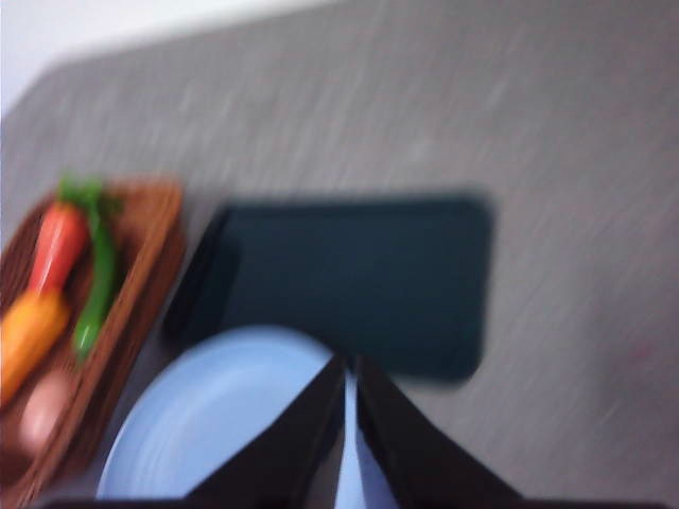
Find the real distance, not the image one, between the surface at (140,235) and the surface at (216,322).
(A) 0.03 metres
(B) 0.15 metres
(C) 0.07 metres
(B)
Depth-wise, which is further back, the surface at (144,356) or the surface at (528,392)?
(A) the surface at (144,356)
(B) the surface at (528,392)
(A)
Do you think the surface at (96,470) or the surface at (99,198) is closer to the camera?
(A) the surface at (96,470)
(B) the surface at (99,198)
(A)
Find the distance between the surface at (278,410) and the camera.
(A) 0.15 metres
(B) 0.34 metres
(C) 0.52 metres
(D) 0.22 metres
(B)
